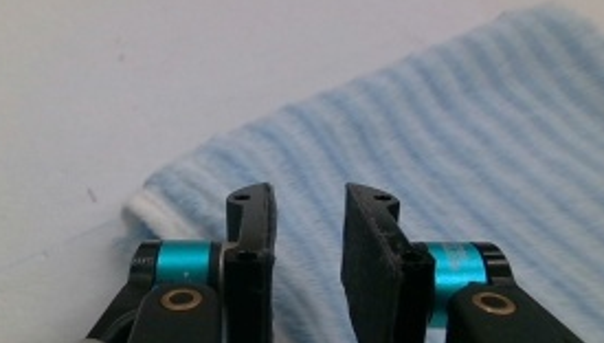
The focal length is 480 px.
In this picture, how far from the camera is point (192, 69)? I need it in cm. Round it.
~20cm

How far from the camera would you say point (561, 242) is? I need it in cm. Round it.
~19cm

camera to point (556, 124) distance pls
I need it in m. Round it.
~0.24m

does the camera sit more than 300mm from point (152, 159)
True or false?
False

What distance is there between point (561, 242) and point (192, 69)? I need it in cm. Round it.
~16cm

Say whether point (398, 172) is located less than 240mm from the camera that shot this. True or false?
True

